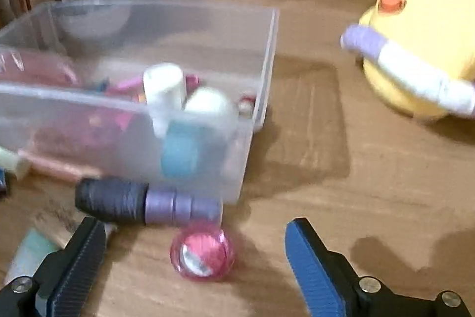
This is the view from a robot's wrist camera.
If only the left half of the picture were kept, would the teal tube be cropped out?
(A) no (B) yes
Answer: (A) no
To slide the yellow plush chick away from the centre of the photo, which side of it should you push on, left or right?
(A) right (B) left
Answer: (B) left
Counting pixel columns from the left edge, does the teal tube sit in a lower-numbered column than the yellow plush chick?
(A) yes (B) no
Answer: (A) yes
